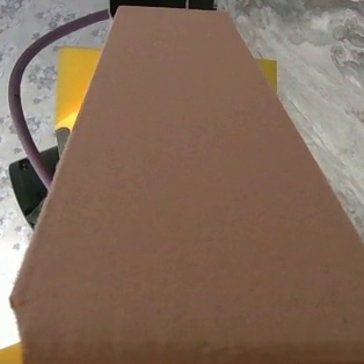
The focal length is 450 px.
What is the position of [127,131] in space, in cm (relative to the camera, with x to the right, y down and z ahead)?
(-1.1, -1.0, 8.7)

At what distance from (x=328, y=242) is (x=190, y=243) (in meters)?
0.020

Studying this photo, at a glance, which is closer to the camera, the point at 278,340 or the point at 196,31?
the point at 278,340

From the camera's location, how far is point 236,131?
8.9cm

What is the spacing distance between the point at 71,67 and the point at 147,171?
0.366ft

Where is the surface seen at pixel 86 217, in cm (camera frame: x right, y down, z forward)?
(-1.4, 0.5, 6.7)

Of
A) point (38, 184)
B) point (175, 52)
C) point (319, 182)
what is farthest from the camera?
point (38, 184)

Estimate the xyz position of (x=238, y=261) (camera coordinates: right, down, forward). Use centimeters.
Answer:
(0.8, 1.1, 6.1)

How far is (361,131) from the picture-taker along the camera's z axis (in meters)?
0.447

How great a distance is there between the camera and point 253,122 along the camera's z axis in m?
0.093

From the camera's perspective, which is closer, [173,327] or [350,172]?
[173,327]

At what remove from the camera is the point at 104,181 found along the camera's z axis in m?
0.074

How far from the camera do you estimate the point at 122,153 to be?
0.267 feet

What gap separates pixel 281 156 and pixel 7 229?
754 mm

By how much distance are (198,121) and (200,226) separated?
0.103ft

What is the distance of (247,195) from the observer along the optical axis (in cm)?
7.3

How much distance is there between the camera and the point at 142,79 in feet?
0.347

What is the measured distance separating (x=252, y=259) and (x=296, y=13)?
0.448 m

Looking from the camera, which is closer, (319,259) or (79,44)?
(319,259)

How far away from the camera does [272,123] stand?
93 mm

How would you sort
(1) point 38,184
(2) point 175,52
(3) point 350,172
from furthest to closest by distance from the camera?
1. (3) point 350,172
2. (1) point 38,184
3. (2) point 175,52

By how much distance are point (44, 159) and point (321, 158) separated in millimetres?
388

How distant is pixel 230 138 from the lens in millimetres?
87
